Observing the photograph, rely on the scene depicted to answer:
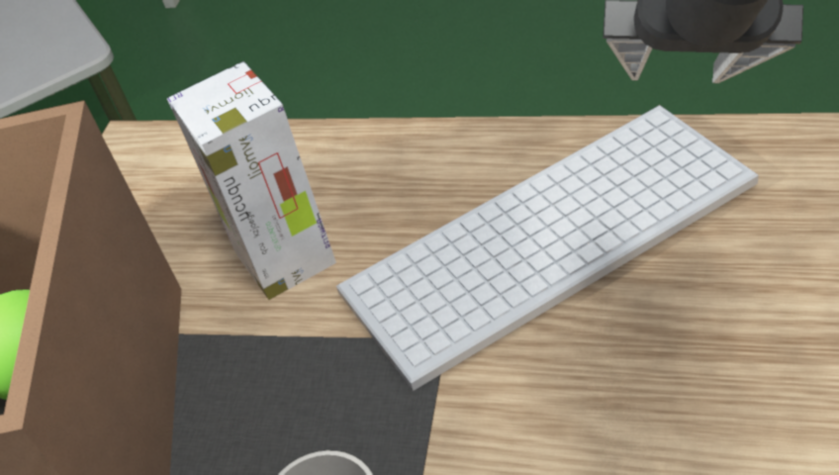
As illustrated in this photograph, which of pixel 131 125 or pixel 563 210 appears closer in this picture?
pixel 563 210

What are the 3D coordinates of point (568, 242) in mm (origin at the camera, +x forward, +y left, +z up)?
(859, -126, -5)

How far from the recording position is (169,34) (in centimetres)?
292.8

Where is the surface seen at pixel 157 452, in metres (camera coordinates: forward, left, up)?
(0.769, 0.199, -0.164)

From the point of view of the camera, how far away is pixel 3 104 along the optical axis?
198.5cm

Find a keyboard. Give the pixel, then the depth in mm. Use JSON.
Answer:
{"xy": [540, 242], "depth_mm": 865}

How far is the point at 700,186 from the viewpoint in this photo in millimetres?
878

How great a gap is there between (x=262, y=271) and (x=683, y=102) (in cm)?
167.7

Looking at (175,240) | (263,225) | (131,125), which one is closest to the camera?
(263,225)

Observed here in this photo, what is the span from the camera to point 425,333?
0.817m

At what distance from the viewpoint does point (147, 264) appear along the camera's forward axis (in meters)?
0.841

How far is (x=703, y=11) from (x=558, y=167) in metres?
0.454

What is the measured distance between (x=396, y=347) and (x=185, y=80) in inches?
82.42

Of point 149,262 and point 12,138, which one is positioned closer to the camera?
point 12,138

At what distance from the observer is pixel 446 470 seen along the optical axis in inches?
29.51

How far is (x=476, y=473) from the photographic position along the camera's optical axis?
744 millimetres

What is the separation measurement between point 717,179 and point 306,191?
1.169 feet

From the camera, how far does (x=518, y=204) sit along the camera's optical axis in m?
0.903
